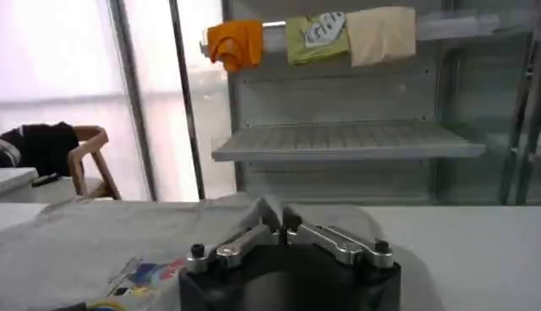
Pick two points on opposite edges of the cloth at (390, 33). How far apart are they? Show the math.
Real size: about 18.8 cm
Endpoints: (349, 39), (414, 30)
Size in the image = sqrt((414 - 349)^2 + (39 - 30)^2) = 66 px
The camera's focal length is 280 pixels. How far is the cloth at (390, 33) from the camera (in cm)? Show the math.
Distance = focal length * real size / size in the image = 280 * 18.8 / 66 = 79.8 cm
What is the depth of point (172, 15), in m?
0.797
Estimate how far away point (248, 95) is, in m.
1.313
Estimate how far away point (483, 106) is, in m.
0.909
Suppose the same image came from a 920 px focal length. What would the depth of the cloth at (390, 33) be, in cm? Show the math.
Distance = focal length * real size / size in the image = 920 * 18.8 / 66 = 262.1 cm
